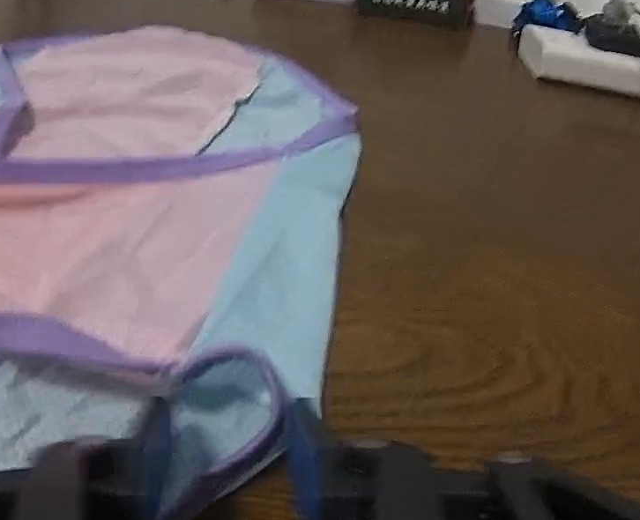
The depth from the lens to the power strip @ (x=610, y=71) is forty-five centimetres.
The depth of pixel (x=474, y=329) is twenty-three centimetres.
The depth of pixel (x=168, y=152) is thirty-one centimetres.
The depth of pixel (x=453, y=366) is twenty-one centimetres.
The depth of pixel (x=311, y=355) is twenty-one centimetres.
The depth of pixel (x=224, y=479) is sixteen centimetres.
